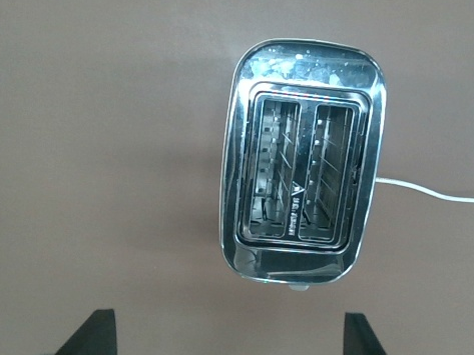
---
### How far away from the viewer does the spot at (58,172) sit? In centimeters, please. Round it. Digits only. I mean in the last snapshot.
58

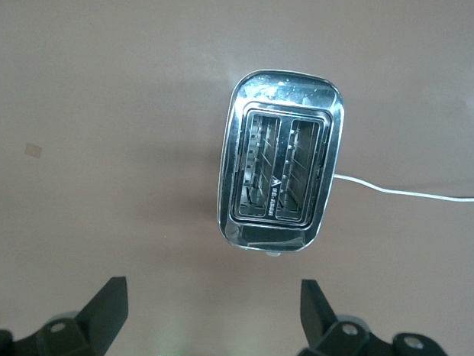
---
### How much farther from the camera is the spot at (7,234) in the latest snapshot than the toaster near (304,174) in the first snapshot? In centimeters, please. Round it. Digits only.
21

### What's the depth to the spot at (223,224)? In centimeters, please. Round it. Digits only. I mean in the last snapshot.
42

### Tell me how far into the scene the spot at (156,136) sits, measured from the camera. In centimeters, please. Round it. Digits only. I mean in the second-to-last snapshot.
56

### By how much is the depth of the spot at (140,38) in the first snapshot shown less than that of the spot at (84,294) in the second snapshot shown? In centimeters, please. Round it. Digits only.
10

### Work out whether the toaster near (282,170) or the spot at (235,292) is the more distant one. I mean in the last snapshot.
spot at (235,292)

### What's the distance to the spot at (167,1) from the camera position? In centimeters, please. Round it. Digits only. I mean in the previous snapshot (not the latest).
53

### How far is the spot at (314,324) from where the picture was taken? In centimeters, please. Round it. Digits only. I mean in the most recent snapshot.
12

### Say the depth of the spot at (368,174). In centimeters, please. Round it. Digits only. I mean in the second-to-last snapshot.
39

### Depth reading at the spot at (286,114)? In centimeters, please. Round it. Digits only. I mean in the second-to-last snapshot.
43

